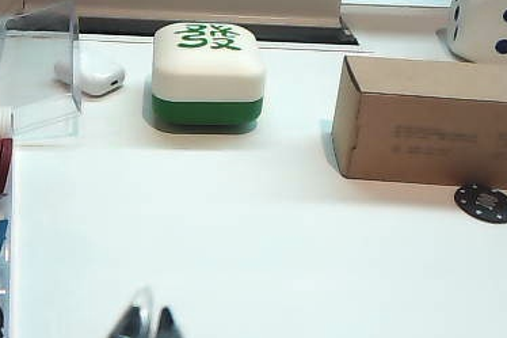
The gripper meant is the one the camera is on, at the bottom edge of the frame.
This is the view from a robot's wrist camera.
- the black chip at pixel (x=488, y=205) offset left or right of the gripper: Right: 19 cm
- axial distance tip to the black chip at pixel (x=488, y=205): 25 cm
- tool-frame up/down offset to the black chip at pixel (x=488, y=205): Down: 19 cm
